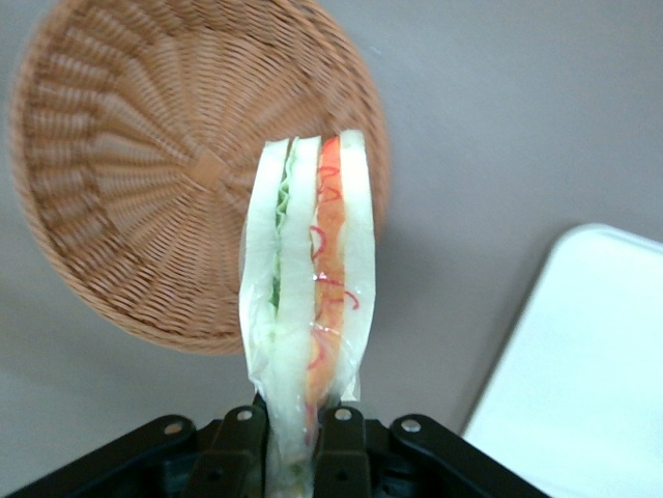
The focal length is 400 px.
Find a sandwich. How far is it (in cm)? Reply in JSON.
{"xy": [306, 312], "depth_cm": 13.7}
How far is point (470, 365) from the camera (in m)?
0.369
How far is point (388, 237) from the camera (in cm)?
34.8
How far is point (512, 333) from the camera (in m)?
0.357
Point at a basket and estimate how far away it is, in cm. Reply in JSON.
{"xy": [156, 176], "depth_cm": 34.4}
